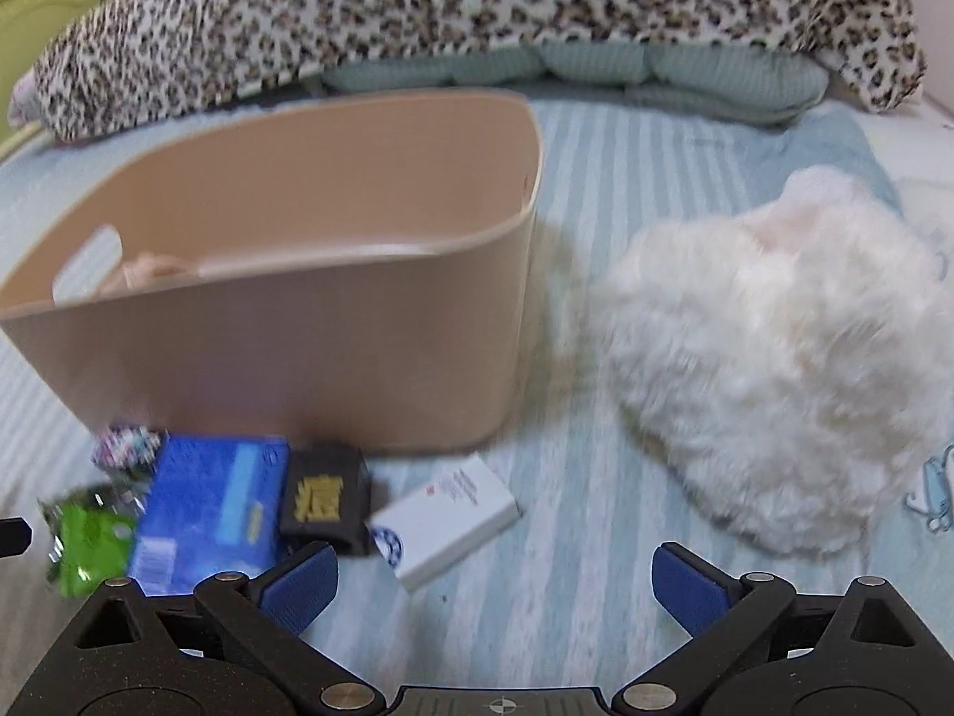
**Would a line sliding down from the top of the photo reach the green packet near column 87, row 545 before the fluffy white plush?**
no

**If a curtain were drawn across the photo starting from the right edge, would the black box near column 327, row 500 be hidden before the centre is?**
no

